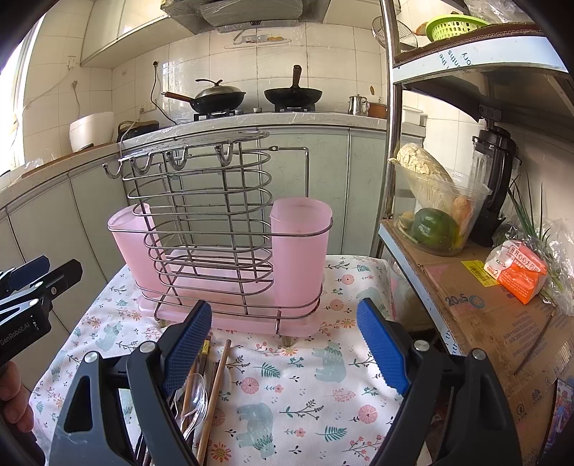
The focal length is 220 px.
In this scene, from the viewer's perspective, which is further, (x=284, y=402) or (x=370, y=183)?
(x=370, y=183)

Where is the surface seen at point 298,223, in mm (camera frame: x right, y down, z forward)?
(11, -18, 188)

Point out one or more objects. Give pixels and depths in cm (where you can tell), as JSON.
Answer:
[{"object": "clear plastic spoon", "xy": [195, 397]}, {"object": "chopsticks", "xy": [215, 387], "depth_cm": 19.5}]

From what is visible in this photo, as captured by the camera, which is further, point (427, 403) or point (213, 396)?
point (213, 396)

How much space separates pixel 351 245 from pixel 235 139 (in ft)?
3.389

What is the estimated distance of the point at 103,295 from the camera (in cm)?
30.5

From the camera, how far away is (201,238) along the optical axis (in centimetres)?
110.2

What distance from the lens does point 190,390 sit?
0.193 m

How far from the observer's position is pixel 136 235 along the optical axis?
0.219 metres

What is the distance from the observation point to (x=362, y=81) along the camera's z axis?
1.110 m

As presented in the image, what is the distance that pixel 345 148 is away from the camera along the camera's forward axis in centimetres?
86.1

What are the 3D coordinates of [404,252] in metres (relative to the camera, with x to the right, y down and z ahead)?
(0.235, 0.017, 0.392)

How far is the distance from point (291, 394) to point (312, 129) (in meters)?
0.901

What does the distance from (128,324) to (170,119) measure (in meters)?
1.526

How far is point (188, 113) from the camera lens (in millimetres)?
1234

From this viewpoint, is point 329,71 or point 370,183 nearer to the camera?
point 370,183

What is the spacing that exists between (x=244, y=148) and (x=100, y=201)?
0.741 metres

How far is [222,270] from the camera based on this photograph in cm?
32.9
